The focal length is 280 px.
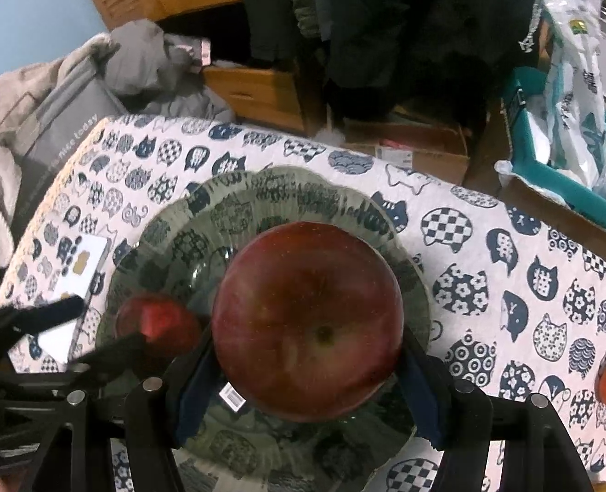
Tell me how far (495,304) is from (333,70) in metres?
0.390

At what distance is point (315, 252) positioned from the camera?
0.091 metres

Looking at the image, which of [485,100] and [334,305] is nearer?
[334,305]

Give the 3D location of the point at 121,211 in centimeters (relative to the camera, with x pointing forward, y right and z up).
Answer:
(29.5, -22.2, 4.4)

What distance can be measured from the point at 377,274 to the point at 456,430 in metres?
0.056

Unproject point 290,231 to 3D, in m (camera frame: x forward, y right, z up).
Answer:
(0.098, -0.004, 0.005)

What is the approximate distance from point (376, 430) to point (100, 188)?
0.418 metres

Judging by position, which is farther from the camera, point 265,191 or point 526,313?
point 265,191

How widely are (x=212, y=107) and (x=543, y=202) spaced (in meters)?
0.831

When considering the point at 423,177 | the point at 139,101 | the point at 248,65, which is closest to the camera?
the point at 423,177

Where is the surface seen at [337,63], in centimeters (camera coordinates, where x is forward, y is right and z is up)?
(36.4, 5.1, 27.7)

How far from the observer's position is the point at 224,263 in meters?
0.242

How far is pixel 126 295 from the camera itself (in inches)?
8.51

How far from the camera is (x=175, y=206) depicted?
0.247 metres

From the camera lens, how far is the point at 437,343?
16.0cm

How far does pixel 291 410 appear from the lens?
0.286 ft

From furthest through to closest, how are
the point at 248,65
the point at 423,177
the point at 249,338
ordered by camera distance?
the point at 248,65 > the point at 423,177 > the point at 249,338

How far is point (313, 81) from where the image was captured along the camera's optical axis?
2.090 feet

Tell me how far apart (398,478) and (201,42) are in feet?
3.318

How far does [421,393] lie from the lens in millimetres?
76

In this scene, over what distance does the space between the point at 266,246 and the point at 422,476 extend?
171mm

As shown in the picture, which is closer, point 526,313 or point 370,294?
point 370,294

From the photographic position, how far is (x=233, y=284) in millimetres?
92
